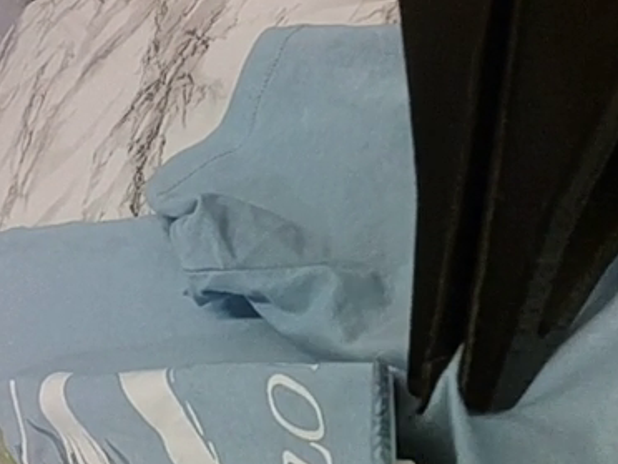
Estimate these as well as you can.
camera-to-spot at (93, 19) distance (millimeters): 429
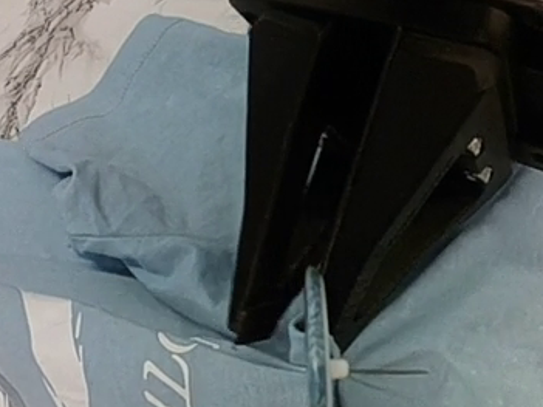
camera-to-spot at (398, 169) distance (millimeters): 102
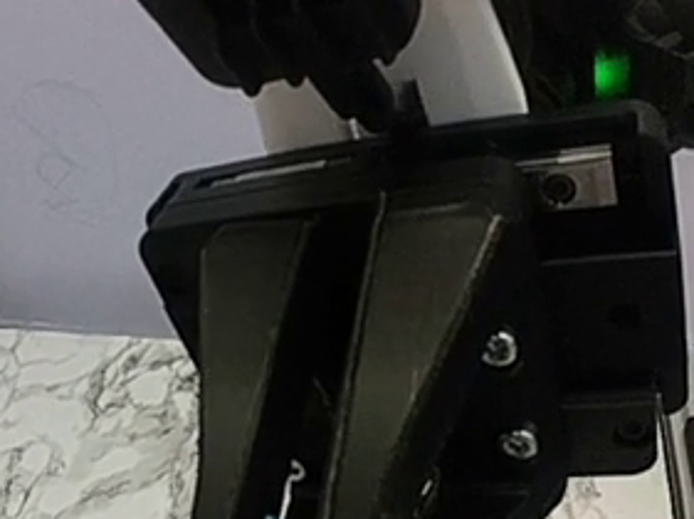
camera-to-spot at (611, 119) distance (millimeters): 136
